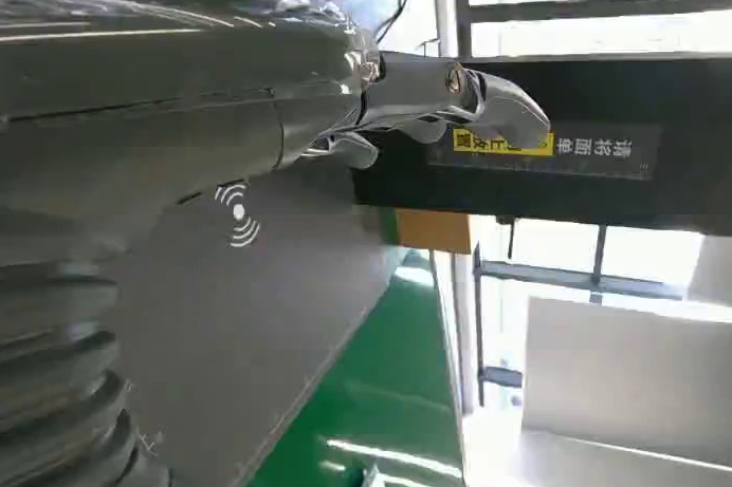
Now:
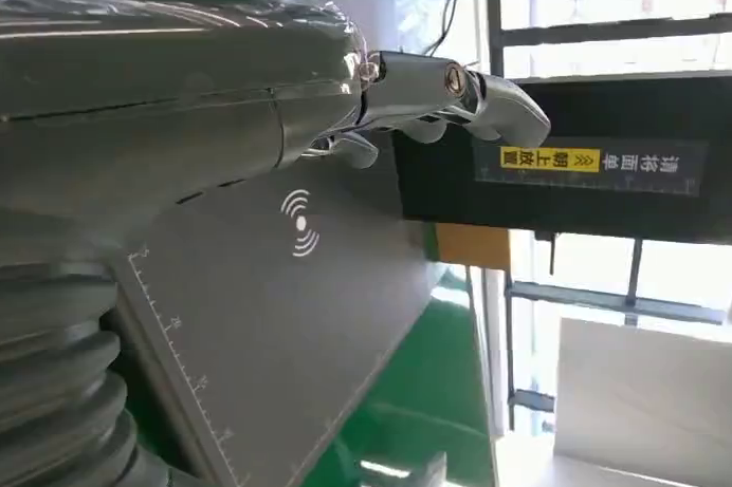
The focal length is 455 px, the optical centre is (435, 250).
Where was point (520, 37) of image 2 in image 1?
[488, 13]
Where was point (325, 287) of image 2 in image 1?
[272, 276]
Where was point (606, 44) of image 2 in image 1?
[574, 22]
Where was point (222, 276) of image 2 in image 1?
[151, 269]
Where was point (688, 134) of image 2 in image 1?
[641, 118]
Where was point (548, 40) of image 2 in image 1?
[516, 17]
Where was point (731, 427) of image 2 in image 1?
[688, 397]
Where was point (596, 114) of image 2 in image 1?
[550, 96]
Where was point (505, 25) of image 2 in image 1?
[472, 1]
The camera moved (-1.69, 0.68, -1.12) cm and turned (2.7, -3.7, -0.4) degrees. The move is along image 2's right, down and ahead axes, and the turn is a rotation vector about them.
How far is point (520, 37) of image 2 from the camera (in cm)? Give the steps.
Same point in image 1: (488, 13)
Lens distortion: small
Corrected for the turn = (488, 13) rotated by (-2.7, 3.7, 0.4) degrees = (518, 38)
Shift in x = 518 - 520 = -2 px, too small to triangulate
Estimated depth: about 294.5 cm
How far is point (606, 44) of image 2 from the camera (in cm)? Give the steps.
Same point in image 1: (574, 22)
Lens distortion: small
Corrected for the turn = (574, 22) rotated by (-2.7, 3.7, 0.4) degrees = (605, 45)
Shift in x = 605 - 606 = -1 px, too small to triangulate
Estimated depth: about 275.1 cm
